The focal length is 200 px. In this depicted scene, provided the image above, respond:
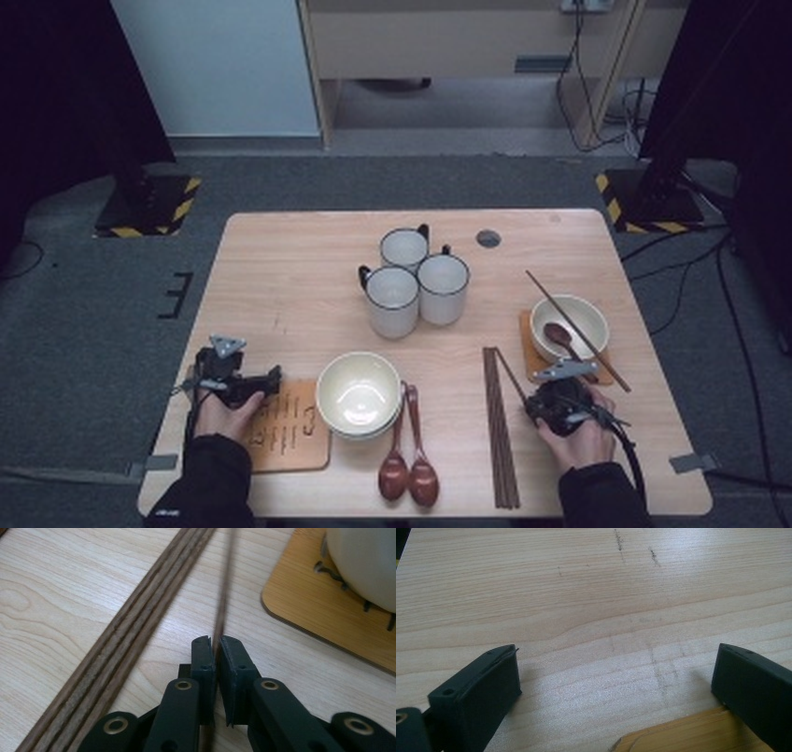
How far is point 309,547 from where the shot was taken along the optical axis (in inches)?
5.20

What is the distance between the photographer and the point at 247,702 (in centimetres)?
7.7

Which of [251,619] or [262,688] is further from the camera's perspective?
[251,619]

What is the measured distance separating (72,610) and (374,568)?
0.159 metres

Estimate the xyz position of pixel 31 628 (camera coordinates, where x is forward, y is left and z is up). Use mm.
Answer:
(123, 102, 7)

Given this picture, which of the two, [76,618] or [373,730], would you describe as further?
[76,618]

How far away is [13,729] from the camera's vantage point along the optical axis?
0.107 m

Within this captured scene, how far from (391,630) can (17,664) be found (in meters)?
0.215

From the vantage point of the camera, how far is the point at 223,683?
8.8cm

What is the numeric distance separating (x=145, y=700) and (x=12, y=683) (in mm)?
77

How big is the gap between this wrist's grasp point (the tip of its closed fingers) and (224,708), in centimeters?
3.5

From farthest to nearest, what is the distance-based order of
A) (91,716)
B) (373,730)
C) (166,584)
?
(166,584) → (91,716) → (373,730)

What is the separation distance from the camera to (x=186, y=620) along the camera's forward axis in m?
0.122

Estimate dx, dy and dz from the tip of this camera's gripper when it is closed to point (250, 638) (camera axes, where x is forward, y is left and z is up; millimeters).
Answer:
(6, -22, 7)

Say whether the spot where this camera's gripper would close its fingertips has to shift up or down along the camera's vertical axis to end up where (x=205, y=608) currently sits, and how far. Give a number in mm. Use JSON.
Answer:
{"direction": "up", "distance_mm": 26}

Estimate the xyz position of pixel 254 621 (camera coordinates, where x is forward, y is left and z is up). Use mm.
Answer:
(121, -34, 11)

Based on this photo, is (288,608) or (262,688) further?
(288,608)

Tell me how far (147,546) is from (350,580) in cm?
12.4

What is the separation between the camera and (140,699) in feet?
0.361

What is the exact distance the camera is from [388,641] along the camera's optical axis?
0.113 metres

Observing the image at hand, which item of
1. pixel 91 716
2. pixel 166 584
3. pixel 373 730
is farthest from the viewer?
pixel 166 584

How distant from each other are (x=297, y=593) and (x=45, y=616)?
15.6cm

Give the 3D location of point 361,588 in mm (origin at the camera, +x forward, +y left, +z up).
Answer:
(101, -82, 26)

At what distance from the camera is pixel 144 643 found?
0.384ft

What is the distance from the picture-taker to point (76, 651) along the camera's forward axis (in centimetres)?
11.8

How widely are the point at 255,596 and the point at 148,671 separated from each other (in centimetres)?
7.8

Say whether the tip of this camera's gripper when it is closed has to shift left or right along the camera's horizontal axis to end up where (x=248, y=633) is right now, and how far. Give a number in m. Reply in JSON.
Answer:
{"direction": "right", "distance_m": 0.021}
